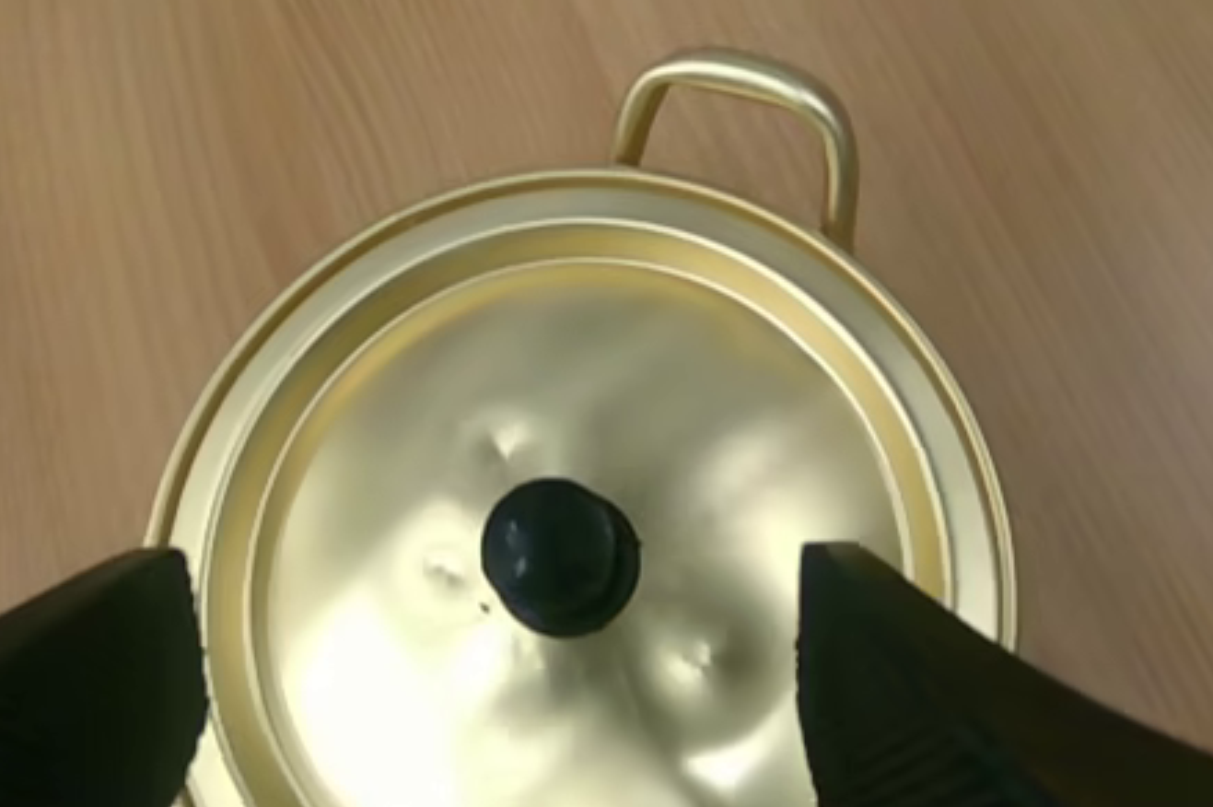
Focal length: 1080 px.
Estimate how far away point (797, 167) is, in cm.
31.4
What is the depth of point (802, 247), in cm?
22.9
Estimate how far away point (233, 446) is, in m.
0.23
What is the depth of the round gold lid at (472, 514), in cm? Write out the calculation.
Physical size ≈ 17.1 cm
Edge pixels: (153, 514), (1004, 514)
Size in the image = 1004 - 153 = 851 px
Distance from the camera = focal length · physical size / size in the image = 1080 · 17.1 / 851 = 21.7 cm
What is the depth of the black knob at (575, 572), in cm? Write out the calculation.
Physical size ≈ 3.0 cm
Edge pixels: (501, 498), (618, 616)
Size in the image = √((618 - 501)² + (616 - 498)²) = 166 px
Distance from the camera = focal length · physical size / size in the image = 1080 · 3.0 / 166 = 19.5 cm
